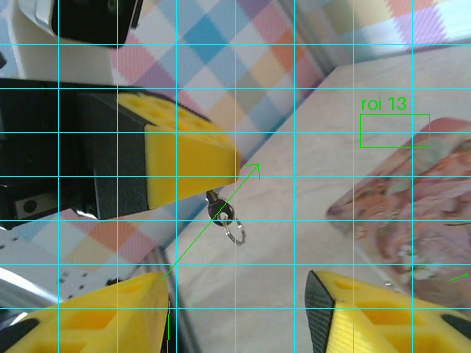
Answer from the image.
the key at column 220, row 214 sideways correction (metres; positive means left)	0.007
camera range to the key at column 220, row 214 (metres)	0.140
